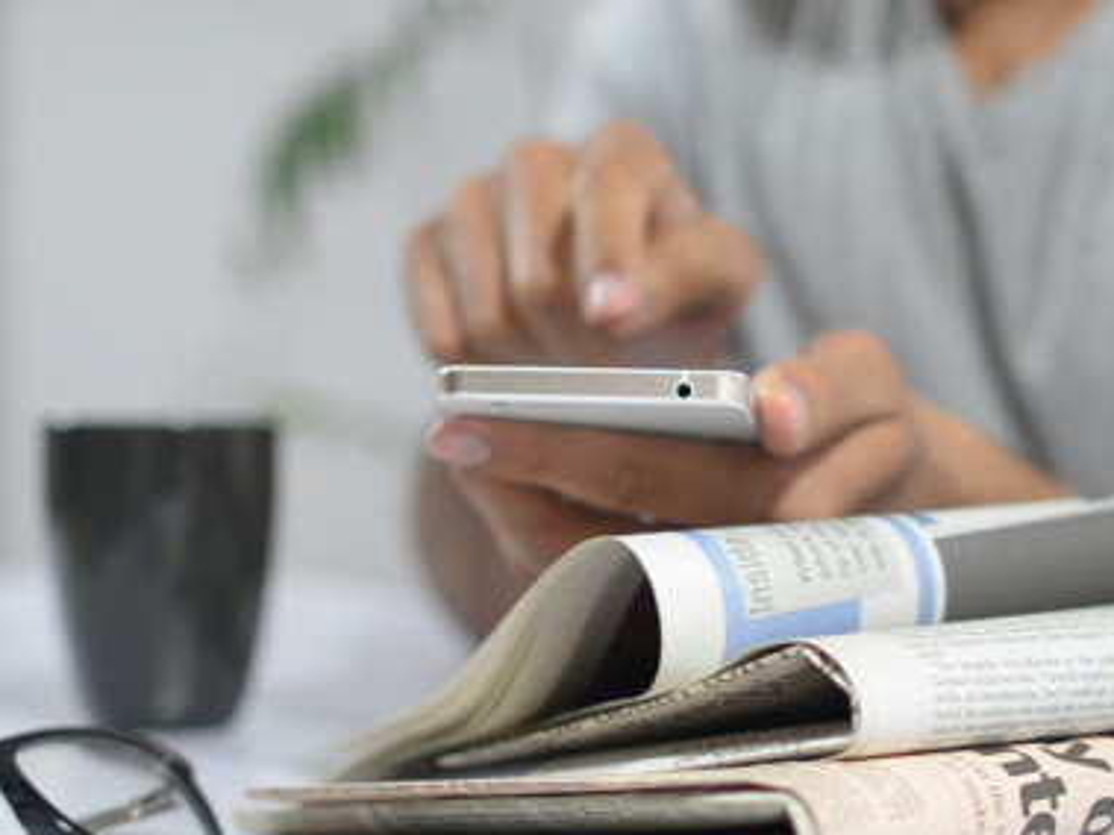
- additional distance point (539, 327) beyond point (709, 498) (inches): 3.5
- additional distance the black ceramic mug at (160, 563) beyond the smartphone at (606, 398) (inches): 7.1
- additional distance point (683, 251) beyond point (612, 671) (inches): 5.5
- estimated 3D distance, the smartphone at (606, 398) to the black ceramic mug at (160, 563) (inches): 9.0
